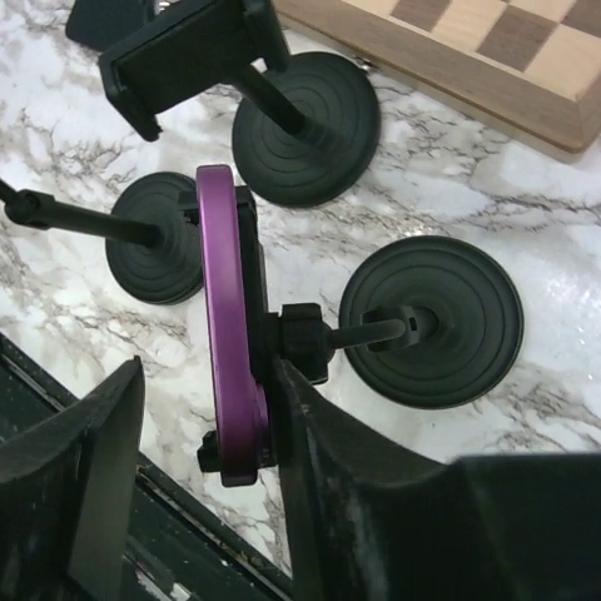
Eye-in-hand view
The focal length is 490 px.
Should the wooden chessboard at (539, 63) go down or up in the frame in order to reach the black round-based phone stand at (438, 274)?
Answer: Down
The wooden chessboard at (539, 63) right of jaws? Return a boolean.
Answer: True
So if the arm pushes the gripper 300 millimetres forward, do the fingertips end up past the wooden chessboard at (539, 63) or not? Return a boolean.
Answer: True
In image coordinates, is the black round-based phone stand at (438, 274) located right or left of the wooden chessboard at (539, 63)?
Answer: Left
